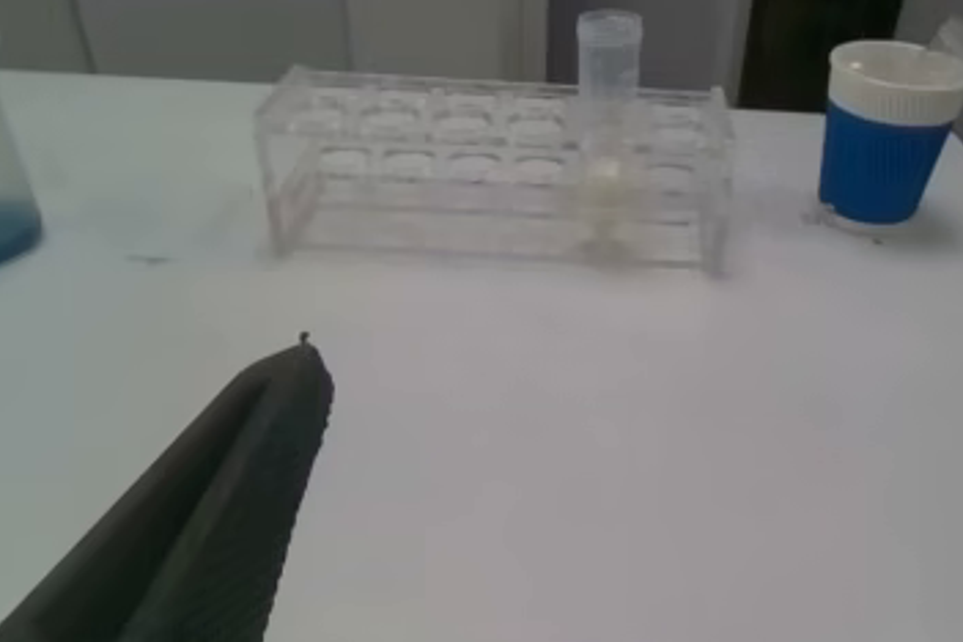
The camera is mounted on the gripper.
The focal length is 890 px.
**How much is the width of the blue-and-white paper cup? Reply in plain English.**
6.3 centimeters or so.

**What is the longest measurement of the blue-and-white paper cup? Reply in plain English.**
Roughly 10.0 centimeters.

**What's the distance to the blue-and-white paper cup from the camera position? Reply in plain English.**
Around 45.9 centimeters.

